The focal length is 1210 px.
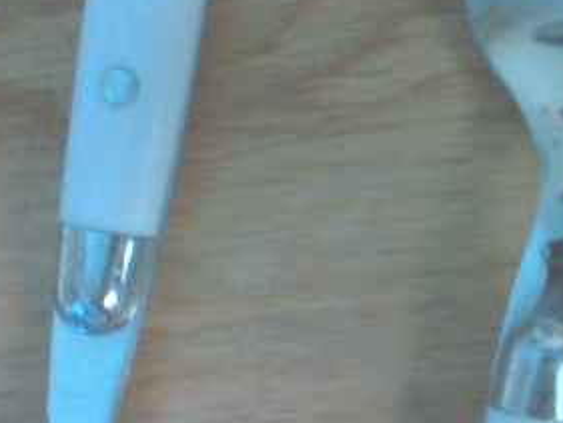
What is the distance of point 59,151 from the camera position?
0.590ft

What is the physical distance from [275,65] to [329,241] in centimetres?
2.7

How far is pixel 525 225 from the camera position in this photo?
17.3cm

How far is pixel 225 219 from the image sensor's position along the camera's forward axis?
177 mm

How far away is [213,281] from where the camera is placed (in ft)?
0.582

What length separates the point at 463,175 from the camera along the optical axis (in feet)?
0.570

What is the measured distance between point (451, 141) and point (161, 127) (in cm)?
4.2

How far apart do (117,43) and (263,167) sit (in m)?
0.030

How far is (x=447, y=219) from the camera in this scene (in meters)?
0.174

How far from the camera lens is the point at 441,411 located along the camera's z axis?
174 millimetres

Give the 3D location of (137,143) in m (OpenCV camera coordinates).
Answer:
(-0.019, -0.009, 0.160)

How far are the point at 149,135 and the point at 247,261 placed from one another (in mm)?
27

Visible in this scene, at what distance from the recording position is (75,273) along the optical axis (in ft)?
0.538

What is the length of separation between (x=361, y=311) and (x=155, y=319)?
0.098 feet

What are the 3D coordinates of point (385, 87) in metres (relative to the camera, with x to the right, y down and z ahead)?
(0.015, -0.018, 0.175)

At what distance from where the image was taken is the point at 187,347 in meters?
0.178

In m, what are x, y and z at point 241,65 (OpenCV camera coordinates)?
(-0.006, -0.021, 0.177)
